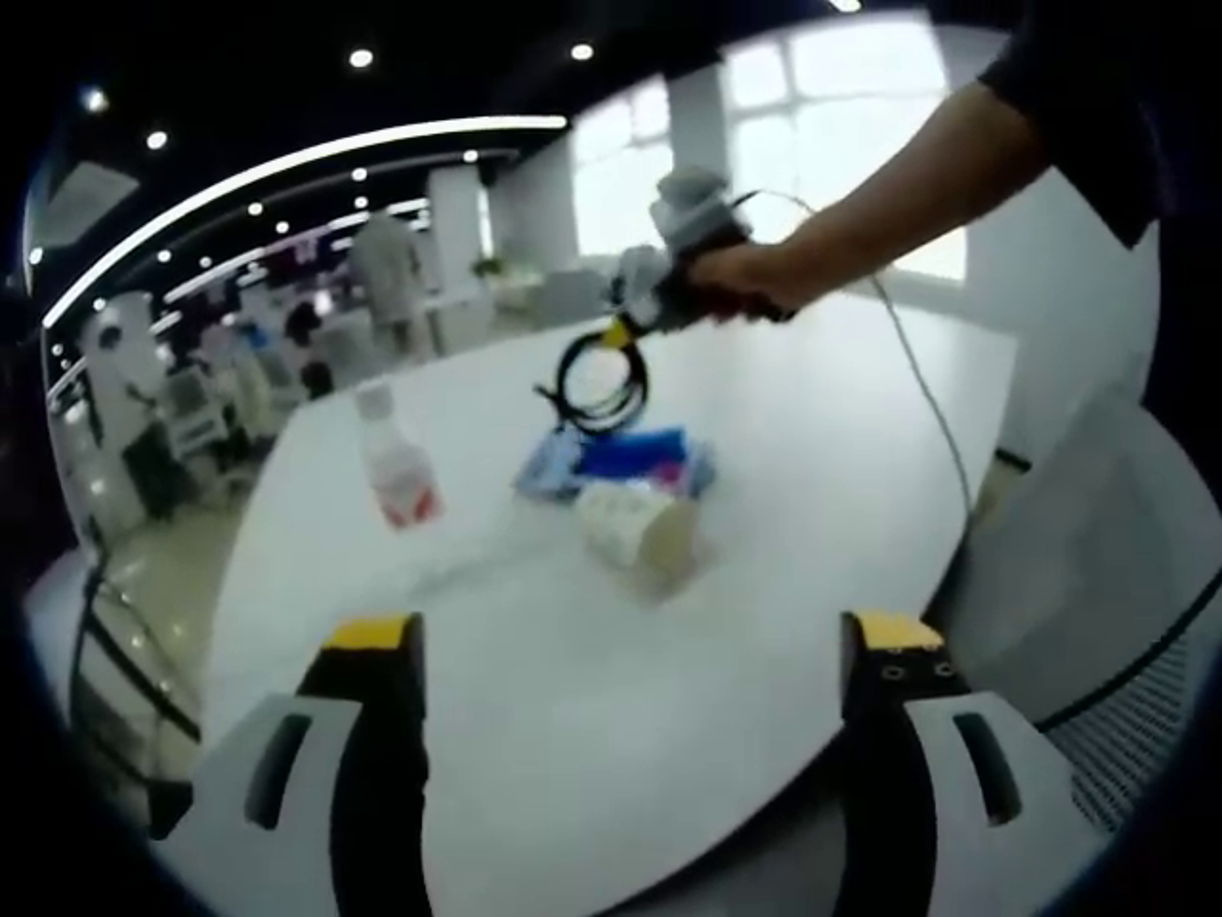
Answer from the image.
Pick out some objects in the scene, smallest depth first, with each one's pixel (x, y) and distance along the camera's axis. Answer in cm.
clear plastic bottle: [403, 484]; 27.6 cm
white paper cup: [646, 532]; 28.5 cm
blue plastic package: [564, 461]; 43.8 cm
white chair: [573, 297]; 164.2 cm
white chair: [346, 342]; 168.3 cm
white chair: [464, 321]; 303.0 cm

